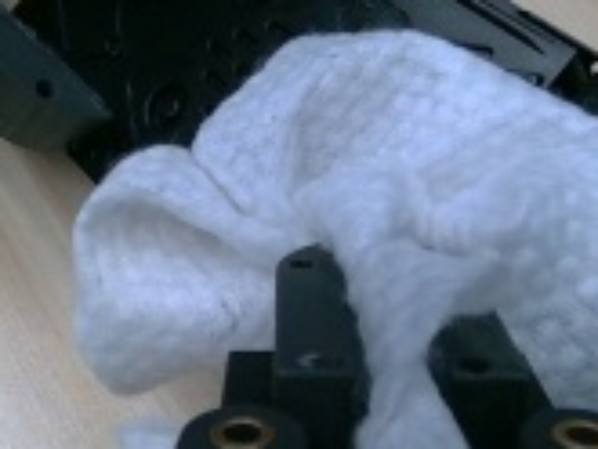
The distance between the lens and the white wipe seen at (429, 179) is 4 inches.
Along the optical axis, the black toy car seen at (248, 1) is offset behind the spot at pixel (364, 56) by 2 inches.
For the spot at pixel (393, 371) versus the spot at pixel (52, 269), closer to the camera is the spot at pixel (393, 371).
